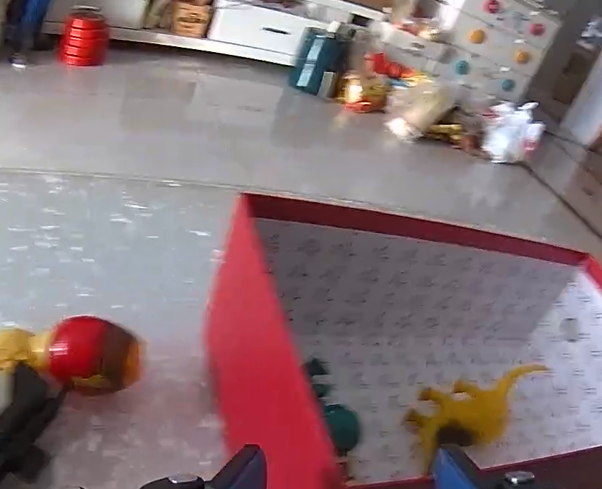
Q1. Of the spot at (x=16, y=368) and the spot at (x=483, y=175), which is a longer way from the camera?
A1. The spot at (x=483, y=175).

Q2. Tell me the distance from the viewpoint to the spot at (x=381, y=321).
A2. 369 millimetres.

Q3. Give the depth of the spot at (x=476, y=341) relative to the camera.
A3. 406 millimetres.

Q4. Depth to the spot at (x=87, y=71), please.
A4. 1726 millimetres.

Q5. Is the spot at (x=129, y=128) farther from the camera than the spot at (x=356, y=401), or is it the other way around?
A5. The spot at (x=129, y=128).

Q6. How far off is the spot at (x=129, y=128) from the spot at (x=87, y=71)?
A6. 480 millimetres.

